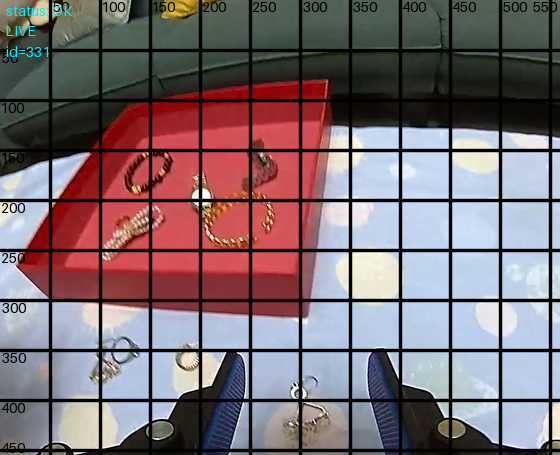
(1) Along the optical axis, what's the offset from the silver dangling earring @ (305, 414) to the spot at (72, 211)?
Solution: 134 millimeters
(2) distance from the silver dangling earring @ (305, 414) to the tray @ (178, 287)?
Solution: 110 millimeters
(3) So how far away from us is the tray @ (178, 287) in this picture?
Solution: 227 millimeters
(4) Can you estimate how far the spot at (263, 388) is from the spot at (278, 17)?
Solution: 851 millimeters
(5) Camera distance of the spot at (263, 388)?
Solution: 205 millimeters
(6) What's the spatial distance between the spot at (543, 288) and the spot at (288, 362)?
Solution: 183 millimeters
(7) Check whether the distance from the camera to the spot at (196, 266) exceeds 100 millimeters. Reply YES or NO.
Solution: YES
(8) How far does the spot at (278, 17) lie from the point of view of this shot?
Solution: 802 millimeters
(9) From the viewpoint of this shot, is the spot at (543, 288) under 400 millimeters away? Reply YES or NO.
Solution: YES
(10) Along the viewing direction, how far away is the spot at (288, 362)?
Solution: 214 millimeters
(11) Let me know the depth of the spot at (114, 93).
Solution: 914 millimeters
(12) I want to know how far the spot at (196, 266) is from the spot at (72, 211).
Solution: 153 millimeters
